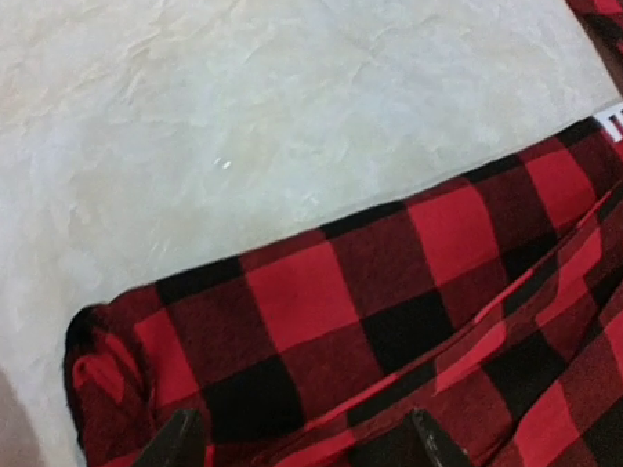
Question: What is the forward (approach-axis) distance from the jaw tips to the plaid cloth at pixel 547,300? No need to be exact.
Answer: 9 centimetres

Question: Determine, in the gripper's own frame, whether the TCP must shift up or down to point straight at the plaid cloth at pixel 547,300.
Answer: down

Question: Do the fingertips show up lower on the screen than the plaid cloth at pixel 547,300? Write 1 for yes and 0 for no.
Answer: 1

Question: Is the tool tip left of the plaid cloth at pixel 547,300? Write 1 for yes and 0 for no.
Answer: 1

